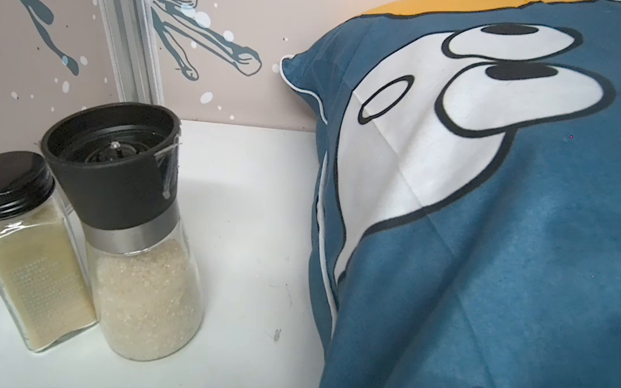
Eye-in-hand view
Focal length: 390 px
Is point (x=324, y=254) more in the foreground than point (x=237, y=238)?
yes

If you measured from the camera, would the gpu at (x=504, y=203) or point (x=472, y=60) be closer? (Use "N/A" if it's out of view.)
N/A

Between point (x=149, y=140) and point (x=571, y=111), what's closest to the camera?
point (x=571, y=111)

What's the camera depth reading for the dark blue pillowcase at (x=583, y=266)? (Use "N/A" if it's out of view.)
11.5 centimeters

